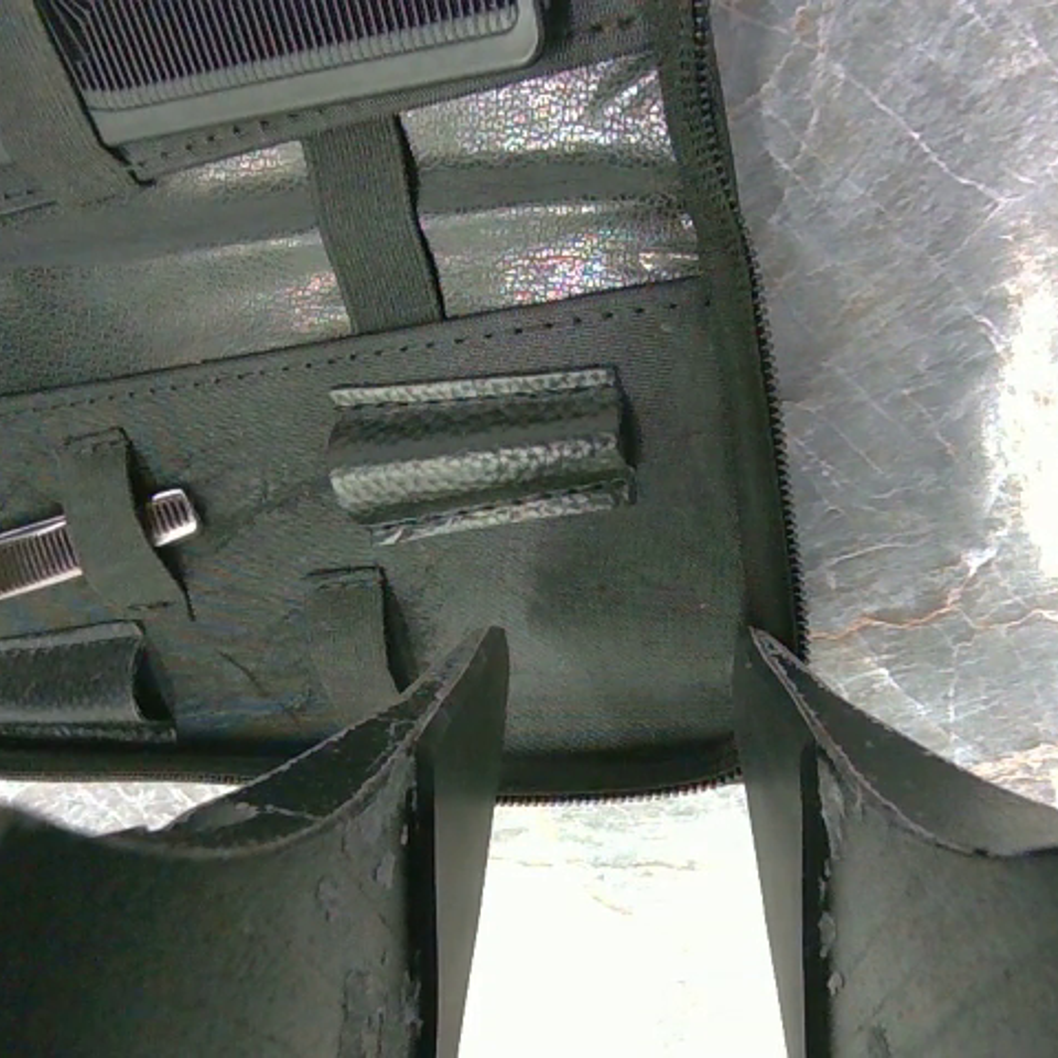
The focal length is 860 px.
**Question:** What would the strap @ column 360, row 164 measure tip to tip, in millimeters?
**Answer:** 32

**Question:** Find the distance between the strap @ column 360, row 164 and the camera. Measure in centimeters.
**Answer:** 13.6

